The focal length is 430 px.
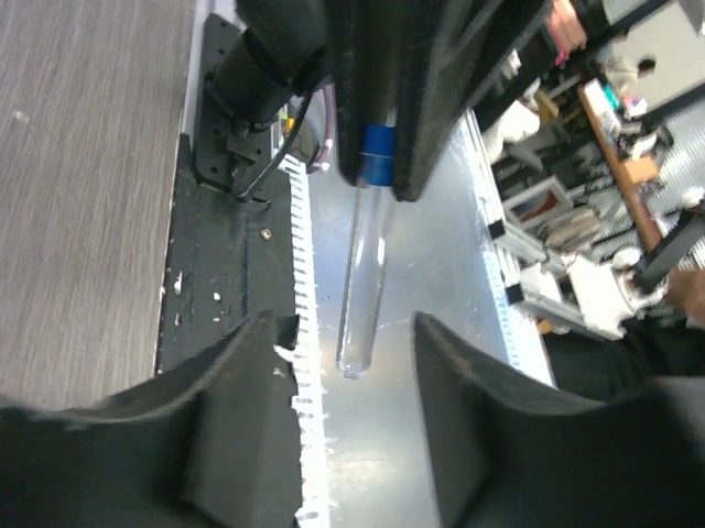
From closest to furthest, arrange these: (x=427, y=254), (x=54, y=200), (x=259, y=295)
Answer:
(x=54, y=200) < (x=259, y=295) < (x=427, y=254)

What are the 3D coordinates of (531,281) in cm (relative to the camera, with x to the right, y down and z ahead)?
(30.9, 2.6, 74.8)

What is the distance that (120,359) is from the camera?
248 millimetres

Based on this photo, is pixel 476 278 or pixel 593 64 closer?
pixel 476 278

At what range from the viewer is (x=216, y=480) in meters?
0.077

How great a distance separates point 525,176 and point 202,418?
11.713 ft

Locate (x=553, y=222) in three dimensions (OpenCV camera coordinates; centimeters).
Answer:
(163.7, -35.8, 352.5)

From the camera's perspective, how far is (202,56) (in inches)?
15.35

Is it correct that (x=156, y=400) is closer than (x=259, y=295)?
Yes

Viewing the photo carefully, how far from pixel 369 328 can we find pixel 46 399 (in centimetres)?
18.2

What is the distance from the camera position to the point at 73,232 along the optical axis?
10.13 inches

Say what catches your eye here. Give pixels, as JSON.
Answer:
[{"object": "thin clear tube", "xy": [364, 275]}]

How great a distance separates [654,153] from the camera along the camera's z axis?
3.237 m

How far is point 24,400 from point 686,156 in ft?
13.048

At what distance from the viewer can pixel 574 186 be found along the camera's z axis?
137.25 inches

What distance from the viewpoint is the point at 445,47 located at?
0.350ft

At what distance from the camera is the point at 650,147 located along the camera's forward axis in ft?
10.332

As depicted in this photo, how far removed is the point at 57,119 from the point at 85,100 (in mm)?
28
